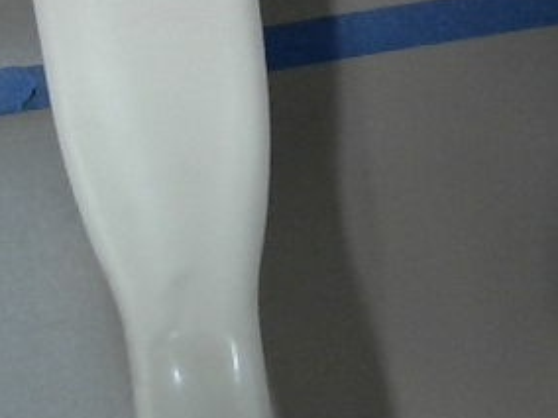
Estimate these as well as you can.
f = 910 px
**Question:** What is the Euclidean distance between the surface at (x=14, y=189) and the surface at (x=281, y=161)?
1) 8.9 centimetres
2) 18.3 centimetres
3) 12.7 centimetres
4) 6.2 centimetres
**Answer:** 4

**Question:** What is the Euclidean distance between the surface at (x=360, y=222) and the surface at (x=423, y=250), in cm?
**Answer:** 1.6 centimetres

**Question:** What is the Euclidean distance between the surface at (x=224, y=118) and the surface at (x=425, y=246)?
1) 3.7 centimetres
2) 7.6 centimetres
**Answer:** 2

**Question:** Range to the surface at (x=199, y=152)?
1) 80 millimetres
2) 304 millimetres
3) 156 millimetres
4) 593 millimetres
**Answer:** 3

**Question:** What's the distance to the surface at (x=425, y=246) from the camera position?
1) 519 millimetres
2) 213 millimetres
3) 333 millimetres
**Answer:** 2

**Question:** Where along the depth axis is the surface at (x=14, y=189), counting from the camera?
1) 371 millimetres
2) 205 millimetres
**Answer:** 2

